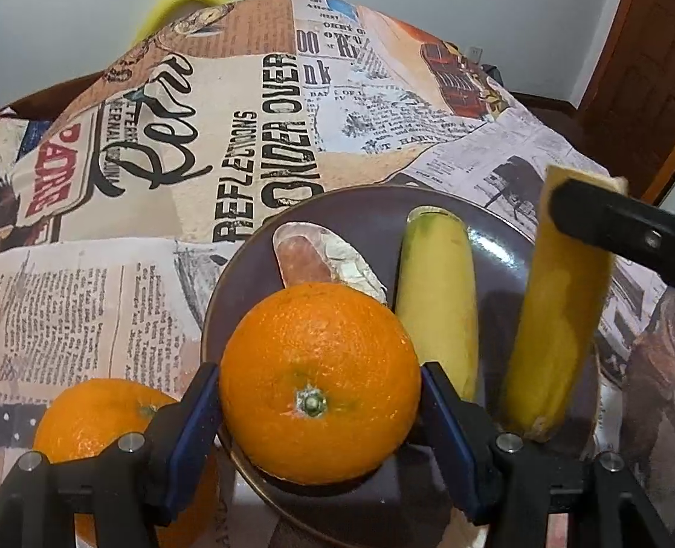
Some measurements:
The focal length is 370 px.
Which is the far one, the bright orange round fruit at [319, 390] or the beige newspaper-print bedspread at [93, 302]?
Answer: The beige newspaper-print bedspread
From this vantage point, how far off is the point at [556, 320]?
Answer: 4.6 inches
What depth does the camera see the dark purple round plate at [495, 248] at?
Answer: 8.0 inches
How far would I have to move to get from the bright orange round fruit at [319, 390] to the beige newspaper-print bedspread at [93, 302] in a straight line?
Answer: 5.4 inches
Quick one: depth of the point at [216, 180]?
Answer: 9.1 inches
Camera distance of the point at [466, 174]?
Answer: 10.2 inches
